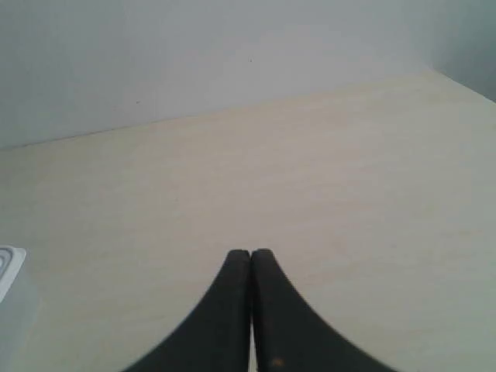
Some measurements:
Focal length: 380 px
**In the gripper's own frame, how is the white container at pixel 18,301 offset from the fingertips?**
Move 20.6 cm to the left, 15.9 cm down and 18.7 cm forward.

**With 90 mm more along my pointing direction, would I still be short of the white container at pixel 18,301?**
Yes

